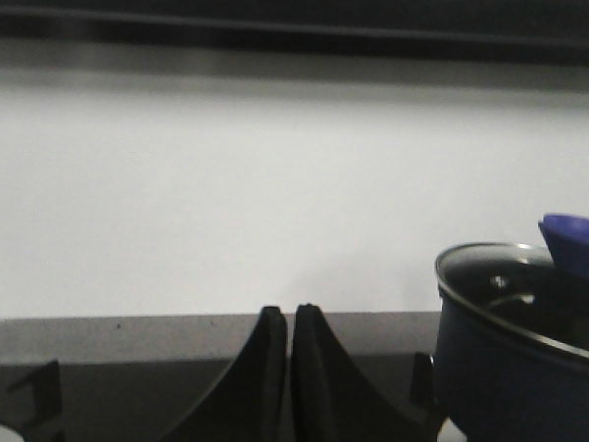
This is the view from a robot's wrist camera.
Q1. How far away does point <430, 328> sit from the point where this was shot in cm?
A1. 57.2 cm

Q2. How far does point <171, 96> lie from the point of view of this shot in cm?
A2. 49.2 cm

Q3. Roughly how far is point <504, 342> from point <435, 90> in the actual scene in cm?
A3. 33.6 cm

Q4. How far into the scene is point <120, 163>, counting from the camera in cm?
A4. 50.3 cm

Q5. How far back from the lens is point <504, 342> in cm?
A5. 27.0 cm

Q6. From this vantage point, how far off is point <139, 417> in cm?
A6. 41.6 cm

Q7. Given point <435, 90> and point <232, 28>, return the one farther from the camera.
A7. Point <435, 90>

